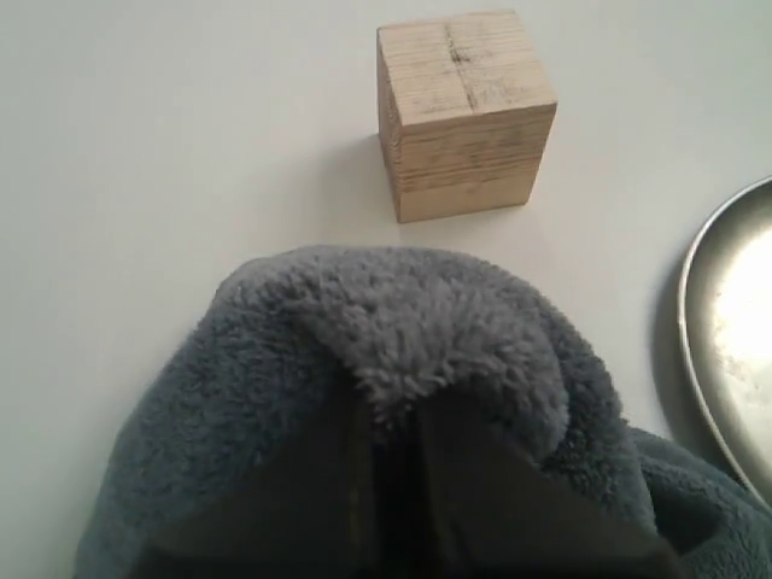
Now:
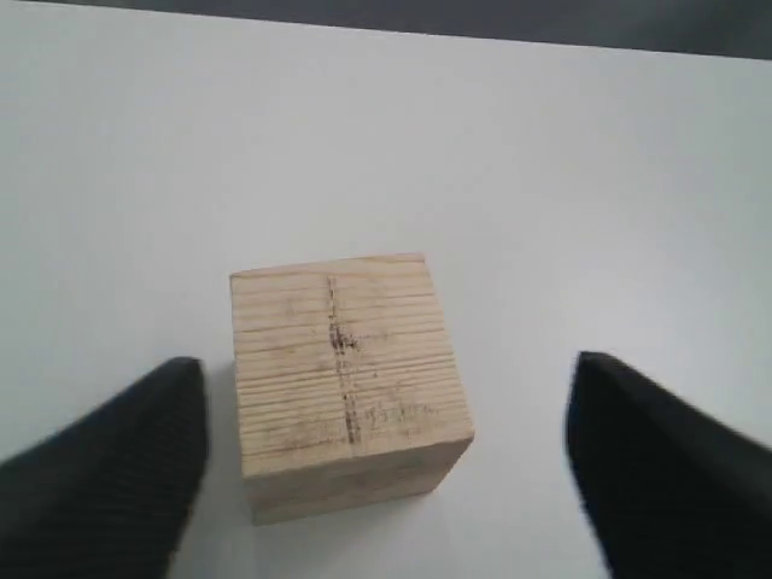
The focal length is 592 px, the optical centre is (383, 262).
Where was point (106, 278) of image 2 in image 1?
[274, 88]
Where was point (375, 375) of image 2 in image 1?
[485, 74]
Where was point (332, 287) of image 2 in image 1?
[448, 30]
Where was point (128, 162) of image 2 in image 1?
[276, 18]
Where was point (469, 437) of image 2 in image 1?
[554, 104]
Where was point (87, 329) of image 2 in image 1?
[266, 118]
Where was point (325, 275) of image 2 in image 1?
[443, 24]
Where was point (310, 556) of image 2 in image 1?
[441, 238]
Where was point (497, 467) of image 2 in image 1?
[579, 188]
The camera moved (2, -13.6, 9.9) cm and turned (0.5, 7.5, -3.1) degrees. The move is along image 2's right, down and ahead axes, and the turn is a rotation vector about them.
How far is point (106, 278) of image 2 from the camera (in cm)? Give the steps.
Match in image 1: (274, 88)
Lens distortion: small
Without the rotation = (274, 88) rotated by (-0.5, -7.5, 3.1) degrees = (202, 80)
Parallax in y = 80 - 278 = -198 px
Pixels from centre = 80 - 262 = -182 px
Depth = (focal length * move down - pixels from centre * move ahead) / parallax = (592 * (-13.6) - (-182) * 9.9) / (-198) = (-8051.2 - (-1801.8)) / (-198) = -6249.4 / (-198) = 31.6 cm
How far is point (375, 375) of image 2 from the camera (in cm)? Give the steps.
Match in image 1: (485, 74)
Lens distortion: small
Without the rotation = (485, 74) rotated by (-0.5, -7.5, 3.1) degrees = (416, 86)
Parallax in y = 86 - 375 = -289 px
Pixels from centre = 86 - 262 = -176 px
Depth = (focal length * move down - pixels from centre * move ahead) / parallax = (592 * (-13.6) - (-176) * 9.9) / (-289) = (-8051.2 - (-1742.4)) / (-289) = -6308.8 / (-289) = 21.8 cm
